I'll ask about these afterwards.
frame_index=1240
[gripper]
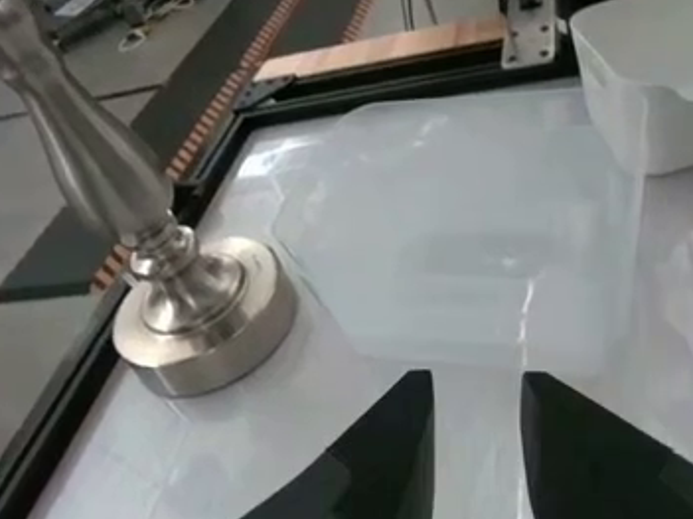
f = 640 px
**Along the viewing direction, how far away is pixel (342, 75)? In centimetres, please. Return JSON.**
{"answer_cm": 72.1}

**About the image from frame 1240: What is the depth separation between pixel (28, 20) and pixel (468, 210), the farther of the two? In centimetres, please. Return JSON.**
{"answer_cm": 16.3}

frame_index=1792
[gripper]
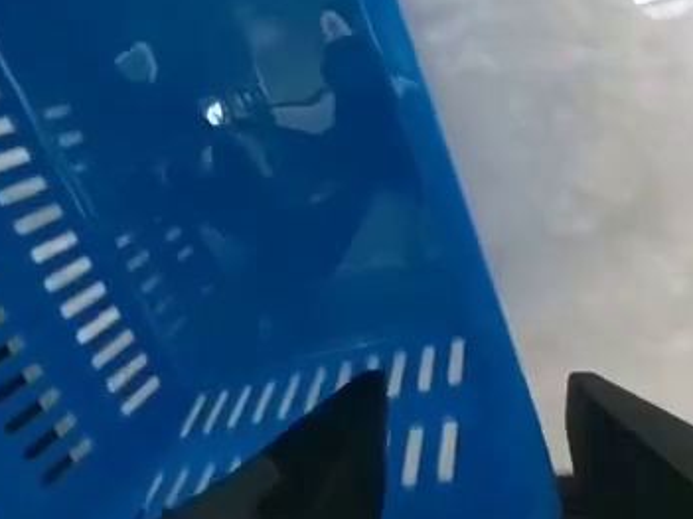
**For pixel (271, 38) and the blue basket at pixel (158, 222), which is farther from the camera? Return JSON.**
{"answer": "blue basket at pixel (158, 222)"}

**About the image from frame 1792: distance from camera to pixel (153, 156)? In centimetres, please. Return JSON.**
{"answer_cm": 18.8}

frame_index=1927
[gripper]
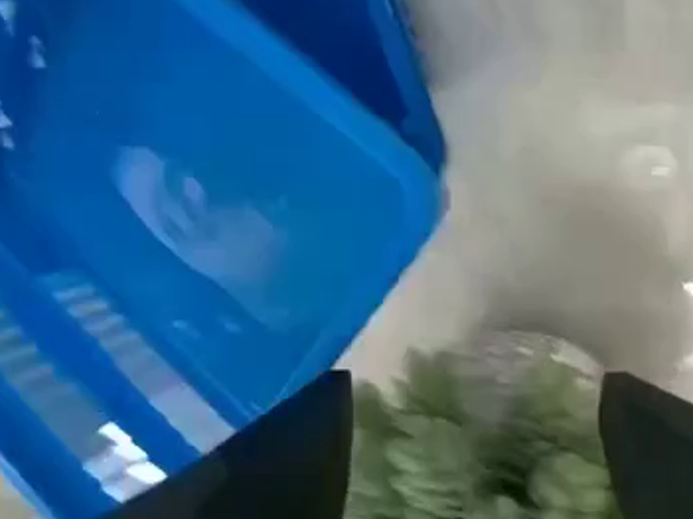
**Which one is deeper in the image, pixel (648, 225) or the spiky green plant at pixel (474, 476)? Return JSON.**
{"answer": "pixel (648, 225)"}

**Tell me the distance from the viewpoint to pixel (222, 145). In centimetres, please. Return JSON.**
{"answer_cm": 25.5}

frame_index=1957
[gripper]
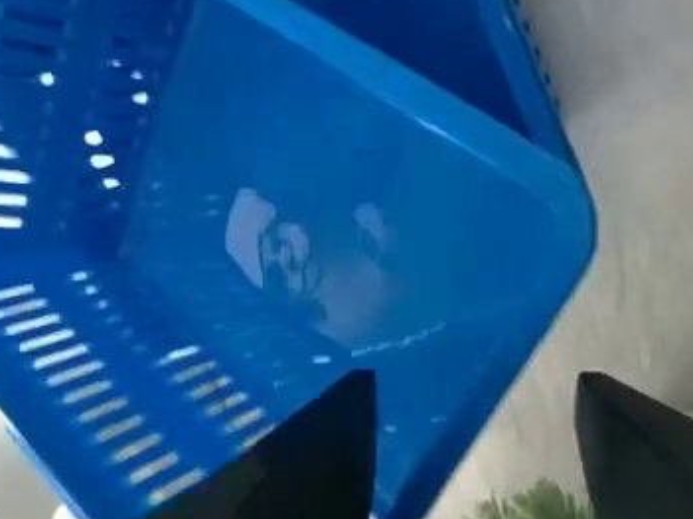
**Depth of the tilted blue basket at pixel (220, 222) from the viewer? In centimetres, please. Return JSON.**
{"answer_cm": 26.0}

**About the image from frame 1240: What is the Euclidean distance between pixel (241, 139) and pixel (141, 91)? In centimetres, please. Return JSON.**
{"answer_cm": 282.8}

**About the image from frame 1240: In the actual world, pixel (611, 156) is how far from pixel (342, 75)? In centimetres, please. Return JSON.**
{"answer_cm": 33.7}

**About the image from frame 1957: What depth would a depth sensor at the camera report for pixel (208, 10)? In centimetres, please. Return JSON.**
{"answer_cm": 23.5}

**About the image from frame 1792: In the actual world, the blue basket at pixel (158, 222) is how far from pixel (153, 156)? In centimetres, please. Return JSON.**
{"answer_cm": 2.0}

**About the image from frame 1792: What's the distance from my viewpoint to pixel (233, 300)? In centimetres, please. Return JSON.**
{"answer_cm": 20.0}

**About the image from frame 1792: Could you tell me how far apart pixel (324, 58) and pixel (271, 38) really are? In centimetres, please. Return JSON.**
{"answer_cm": 1.4}

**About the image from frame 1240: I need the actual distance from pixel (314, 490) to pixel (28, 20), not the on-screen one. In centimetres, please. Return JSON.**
{"answer_cm": 34.1}

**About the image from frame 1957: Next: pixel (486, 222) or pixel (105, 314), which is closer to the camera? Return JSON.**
{"answer": "pixel (486, 222)"}

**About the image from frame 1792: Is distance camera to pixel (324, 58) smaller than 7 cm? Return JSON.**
{"answer": false}

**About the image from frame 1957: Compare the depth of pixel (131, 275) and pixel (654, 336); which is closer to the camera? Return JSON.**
{"answer": "pixel (654, 336)"}

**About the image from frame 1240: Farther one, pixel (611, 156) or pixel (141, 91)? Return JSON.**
{"answer": "pixel (141, 91)"}

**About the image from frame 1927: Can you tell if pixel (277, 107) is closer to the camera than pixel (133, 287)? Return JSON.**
{"answer": true}

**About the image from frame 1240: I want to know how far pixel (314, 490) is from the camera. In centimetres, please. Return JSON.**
{"answer_cm": 6.6}

